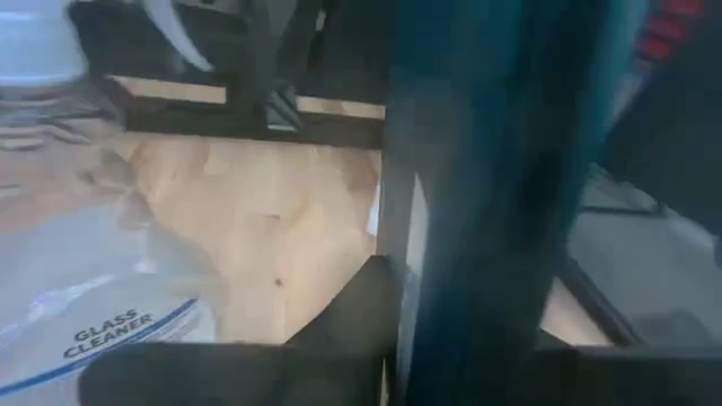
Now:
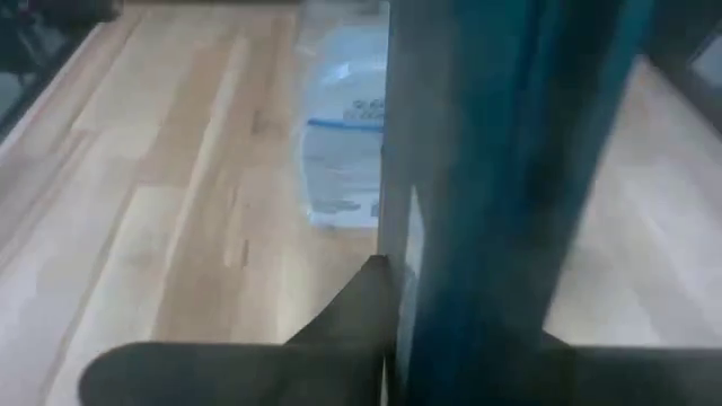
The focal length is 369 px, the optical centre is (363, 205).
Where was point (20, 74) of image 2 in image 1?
out of view
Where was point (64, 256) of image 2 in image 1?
out of view
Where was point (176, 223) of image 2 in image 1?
out of view
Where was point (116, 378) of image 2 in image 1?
on the gripper
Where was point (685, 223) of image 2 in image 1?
hidden
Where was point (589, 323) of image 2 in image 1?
out of view
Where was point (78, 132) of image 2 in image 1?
out of view
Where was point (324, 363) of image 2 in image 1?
on the gripper
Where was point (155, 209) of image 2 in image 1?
out of view
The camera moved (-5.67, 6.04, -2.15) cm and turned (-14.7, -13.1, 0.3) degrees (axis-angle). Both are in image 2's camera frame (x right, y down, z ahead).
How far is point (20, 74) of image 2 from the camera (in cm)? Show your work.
In image 1: out of view, so can't triangulate
Depth by eye ≈ 41.3 cm
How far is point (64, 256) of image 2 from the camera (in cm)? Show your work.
In image 1: out of view, so can't triangulate
Depth by eye ≈ 27.5 cm
